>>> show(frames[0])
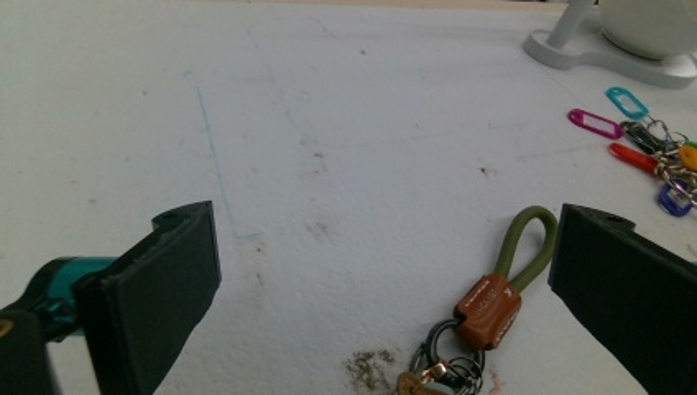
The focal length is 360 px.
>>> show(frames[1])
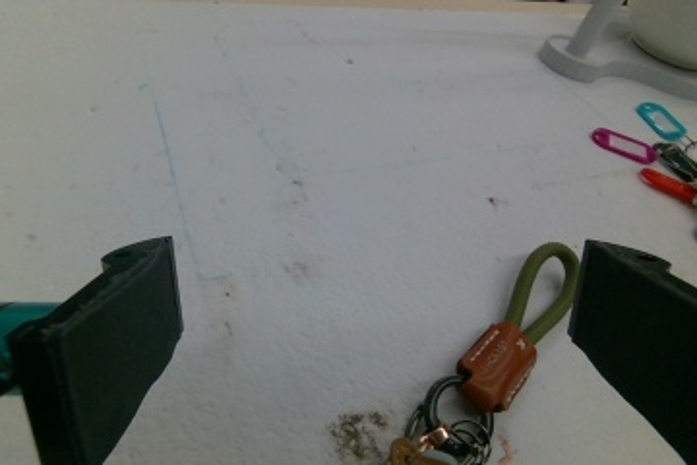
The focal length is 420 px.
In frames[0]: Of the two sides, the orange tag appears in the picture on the right.
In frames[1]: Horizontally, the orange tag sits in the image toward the right.
